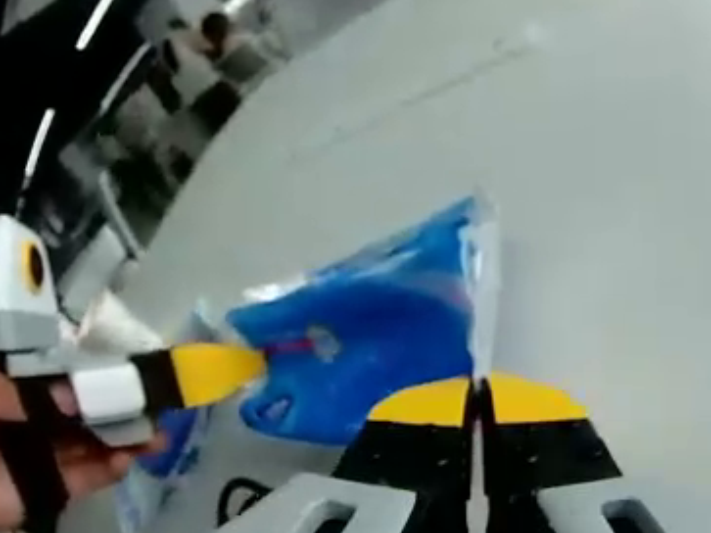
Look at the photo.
Camera distance of point 688,71 in cm? Format: JSON
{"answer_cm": 16.2}
What distance is point 625,91 from the camera at in cm? Format: JSON
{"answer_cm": 19.0}
Along the viewing direction, how far away is point 619,116 in cm? Format: JSON
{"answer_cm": 18.4}
